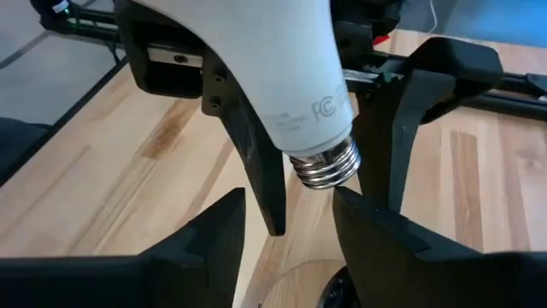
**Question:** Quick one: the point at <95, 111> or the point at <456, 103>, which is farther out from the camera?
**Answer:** The point at <95, 111>.

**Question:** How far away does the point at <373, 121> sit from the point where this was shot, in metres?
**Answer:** 0.145 m.

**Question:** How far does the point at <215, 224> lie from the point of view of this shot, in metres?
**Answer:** 0.073 m.

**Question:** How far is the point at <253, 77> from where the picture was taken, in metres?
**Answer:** 0.082 m.

